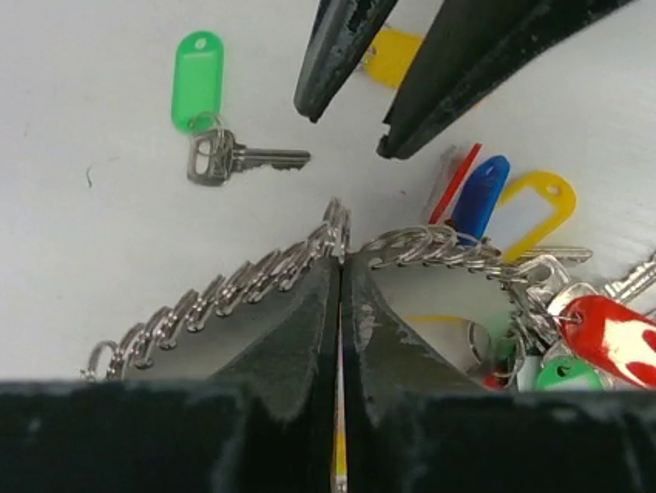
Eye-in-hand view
To pick up the yellow tag seen at (534, 204), how wide is it across?
1. 0.1 inches 2. 0.9 inches 3. 0.4 inches 4. 0.2 inches
Answer: 2.
Looking at this photo, what's the depth of the blue tag seen at (483, 186)?
1. 8.4 inches 2. 4.0 inches 3. 17.6 inches
Answer: 1.
Estimate the distance from the camera to the yellow tag seen at (534, 204).
1. 1.1 inches 2. 2.2 inches 3. 8.7 inches 4. 4.3 inches
Answer: 3.
wondering how long the yellow tag seen at (534, 204) is
1. 2.9 inches 2. 1.4 inches 3. 0.7 inches
Answer: 2.
camera to the green-tagged key seen at (198, 68) distance pls
1. 10.3 inches 2. 16.5 inches
Answer: 1.
